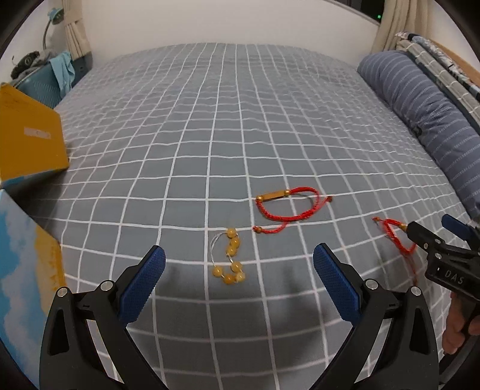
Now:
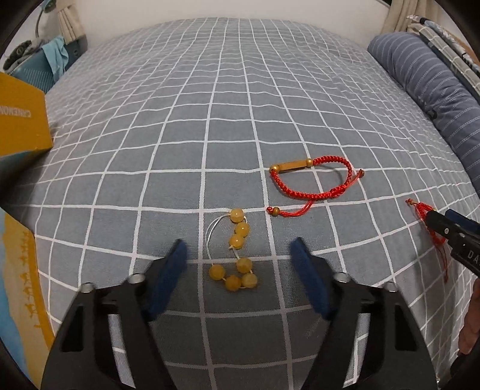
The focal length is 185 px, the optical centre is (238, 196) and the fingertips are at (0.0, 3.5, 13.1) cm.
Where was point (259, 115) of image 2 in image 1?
[250, 151]
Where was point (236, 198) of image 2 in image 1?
[231, 220]
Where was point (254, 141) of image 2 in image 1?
[245, 176]
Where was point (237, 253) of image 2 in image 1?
[231, 258]
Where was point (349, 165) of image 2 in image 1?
[318, 193]
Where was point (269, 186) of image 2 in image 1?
[255, 211]
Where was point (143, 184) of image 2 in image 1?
[161, 208]
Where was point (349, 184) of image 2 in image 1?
[318, 208]
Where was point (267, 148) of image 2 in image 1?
[255, 181]
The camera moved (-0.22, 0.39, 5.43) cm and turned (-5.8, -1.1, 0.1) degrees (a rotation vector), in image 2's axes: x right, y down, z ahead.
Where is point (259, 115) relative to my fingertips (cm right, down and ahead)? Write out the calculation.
In image 1: (250, 151)
Lens distortion: too large to triangulate
Estimated depth ≈ 20.0 cm
Right of the camera ≈ 2.5 cm
Down from the camera ≈ -9.5 cm
From the fingertips = (right, down, depth) − fingertips = (2.5, -9.5, 20.0) − (0.0, 3.5, 13.1) = (2.5, -13.0, 6.9) cm
Would the fingertips close on that exact spot? no
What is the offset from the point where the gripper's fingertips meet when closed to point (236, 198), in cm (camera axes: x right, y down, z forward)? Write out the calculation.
In image 1: (231, 220)
Lens distortion: small
Corrected for the turn = (231, 220) rotated by (5.8, 1.1, -0.1) degrees = (235, 201)
Shift in y = 201 − 198 = 3 px, too small to triangulate
Estimated depth ≈ 13.7 cm
Right of the camera = (x − centre x) × depth / focal length = (236 − 238) × 13.7 / 185 = -0.1 cm
Down from the camera = (y − centre y) × depth / focal length = (198 − 196) × 13.7 / 185 = 0.1 cm
From the fingertips = (right, down, depth) − fingertips = (-0.1, 0.1, 13.7) − (0.0, 3.5, 13.1) = (-0.1, -3.4, 0.6) cm
Would the fingertips close on that exact spot? no
